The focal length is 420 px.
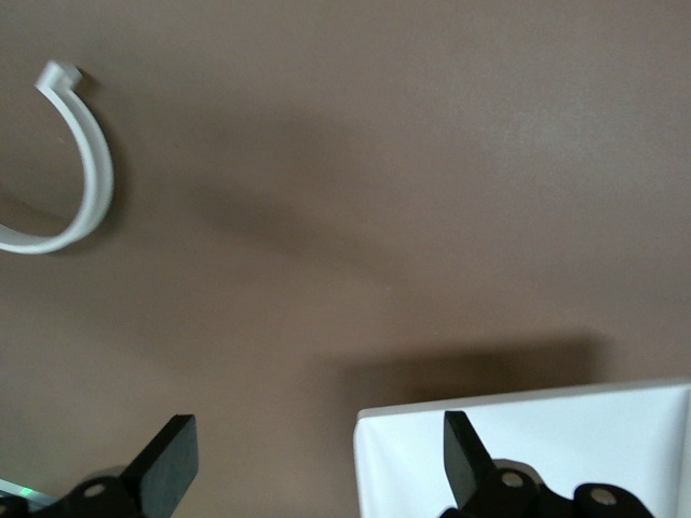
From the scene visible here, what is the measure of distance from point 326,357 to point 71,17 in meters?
0.350

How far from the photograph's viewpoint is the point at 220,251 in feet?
1.233

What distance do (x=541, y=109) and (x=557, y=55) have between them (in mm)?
38

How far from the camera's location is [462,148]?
33.0 centimetres

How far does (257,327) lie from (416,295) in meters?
0.153

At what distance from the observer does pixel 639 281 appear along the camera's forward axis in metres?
0.356

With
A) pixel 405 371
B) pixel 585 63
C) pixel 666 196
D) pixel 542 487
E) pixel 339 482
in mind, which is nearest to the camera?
pixel 542 487

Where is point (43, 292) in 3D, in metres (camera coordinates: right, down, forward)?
(-0.298, 0.029, 0.405)

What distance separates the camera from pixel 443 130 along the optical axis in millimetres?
327

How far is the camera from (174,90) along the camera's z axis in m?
0.331

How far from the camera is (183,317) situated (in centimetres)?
40.3

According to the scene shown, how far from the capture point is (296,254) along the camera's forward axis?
1.218 ft

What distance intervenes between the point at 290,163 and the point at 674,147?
0.299 meters

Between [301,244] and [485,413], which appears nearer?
[485,413]

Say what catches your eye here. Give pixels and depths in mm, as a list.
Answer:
- white curved strip [98, 181]: 345 mm

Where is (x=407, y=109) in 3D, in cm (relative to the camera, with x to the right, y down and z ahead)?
(4.5, -12.0, 32.3)

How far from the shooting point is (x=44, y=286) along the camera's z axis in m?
0.402

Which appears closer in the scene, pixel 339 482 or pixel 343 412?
pixel 343 412
